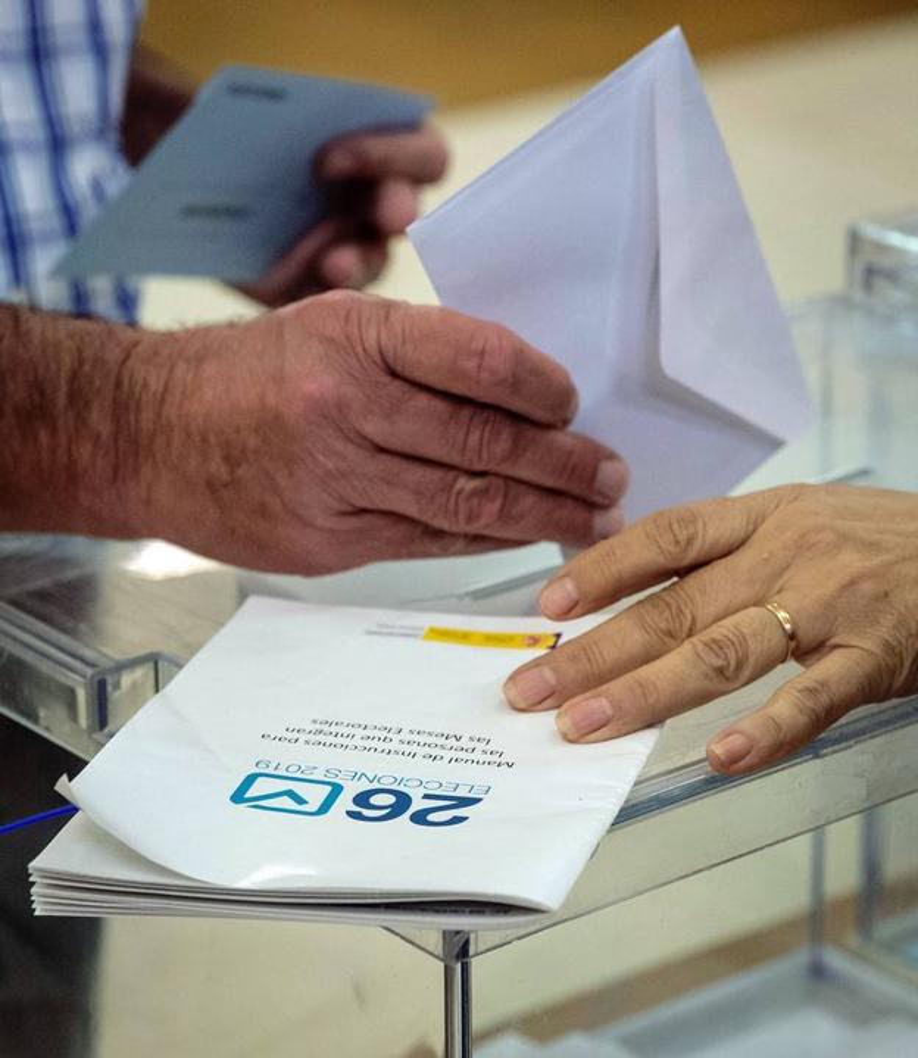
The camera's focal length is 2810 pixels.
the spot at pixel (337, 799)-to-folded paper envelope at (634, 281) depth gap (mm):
140
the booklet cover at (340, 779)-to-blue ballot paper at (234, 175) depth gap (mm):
394
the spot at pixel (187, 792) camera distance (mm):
761
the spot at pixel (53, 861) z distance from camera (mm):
740
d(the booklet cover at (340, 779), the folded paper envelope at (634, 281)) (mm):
214
